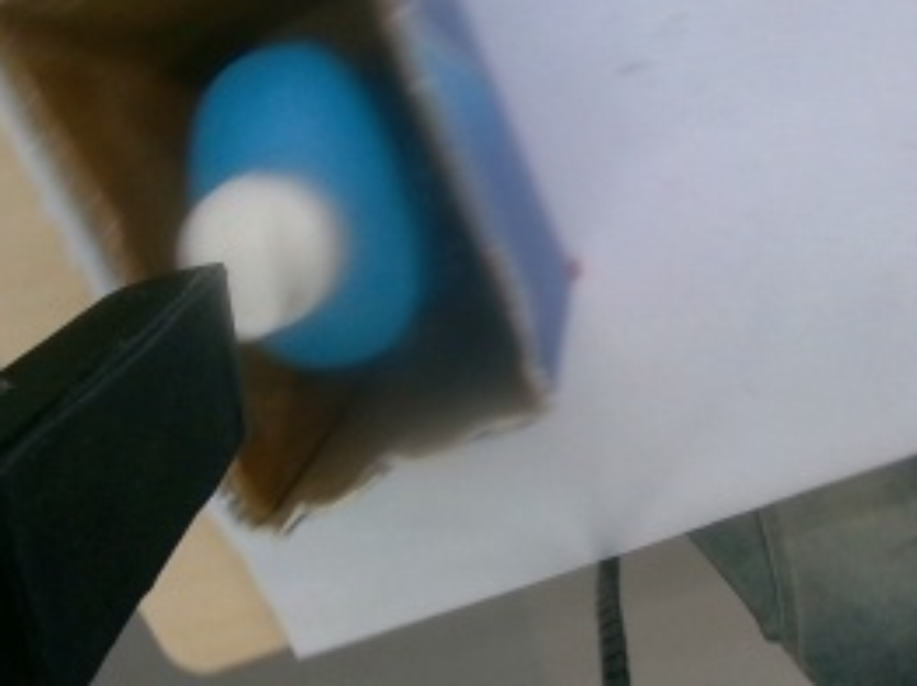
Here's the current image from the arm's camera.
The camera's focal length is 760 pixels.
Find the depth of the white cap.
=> About 15.3 cm.
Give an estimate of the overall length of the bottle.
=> About 8.3 cm.
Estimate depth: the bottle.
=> About 15.9 cm.
